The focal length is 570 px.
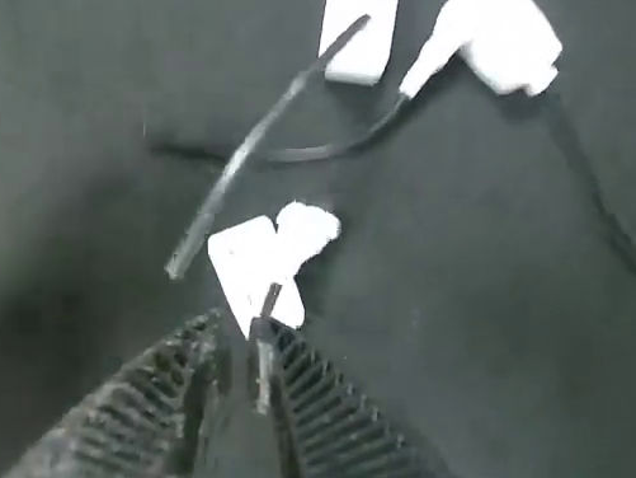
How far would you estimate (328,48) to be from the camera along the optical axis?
23.9 centimetres

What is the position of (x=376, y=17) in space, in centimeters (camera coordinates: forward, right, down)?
(24.2, 2.4, -9.2)

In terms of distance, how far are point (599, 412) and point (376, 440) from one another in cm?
23.6

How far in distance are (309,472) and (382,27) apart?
203 millimetres

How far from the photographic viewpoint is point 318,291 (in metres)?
0.270

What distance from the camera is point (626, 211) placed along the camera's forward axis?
0.278 metres

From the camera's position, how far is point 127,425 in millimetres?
94

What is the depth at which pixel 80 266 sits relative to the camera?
25.8 cm

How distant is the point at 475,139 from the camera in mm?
270

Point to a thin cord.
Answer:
[245, 150]

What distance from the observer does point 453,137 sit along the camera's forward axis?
0.269 meters

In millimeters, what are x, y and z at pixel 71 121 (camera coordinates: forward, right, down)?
(253, -110, -53)

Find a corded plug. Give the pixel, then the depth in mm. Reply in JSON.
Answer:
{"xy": [502, 42], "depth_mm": 244}

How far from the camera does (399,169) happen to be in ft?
0.881

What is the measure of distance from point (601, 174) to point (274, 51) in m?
0.159

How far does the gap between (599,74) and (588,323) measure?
0.115 m
